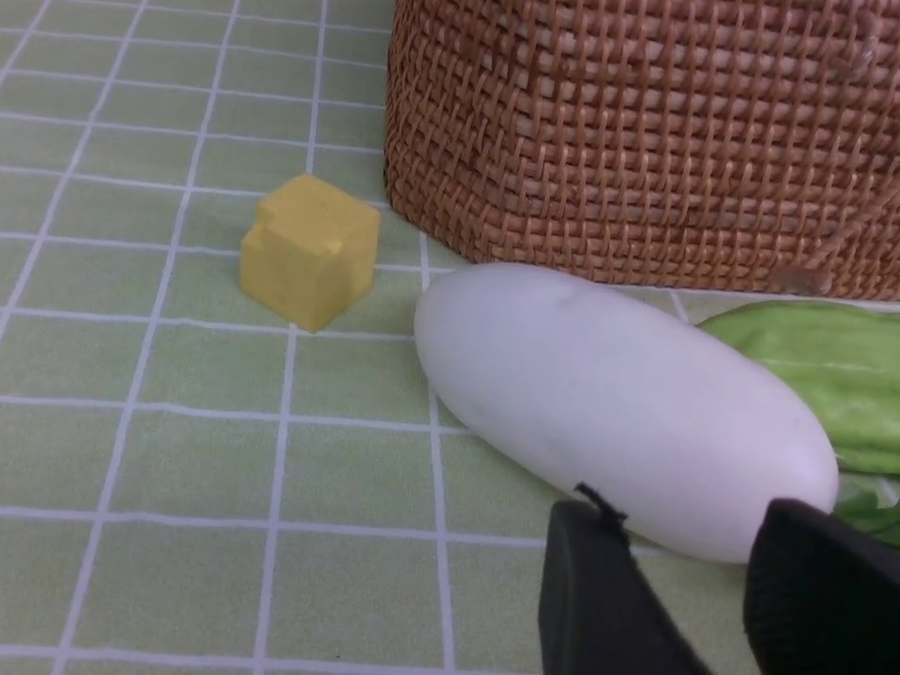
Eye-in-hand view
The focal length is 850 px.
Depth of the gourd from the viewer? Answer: 235 millimeters
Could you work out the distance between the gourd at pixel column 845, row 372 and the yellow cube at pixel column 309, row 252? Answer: 156 millimeters
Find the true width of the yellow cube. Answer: 47 millimeters
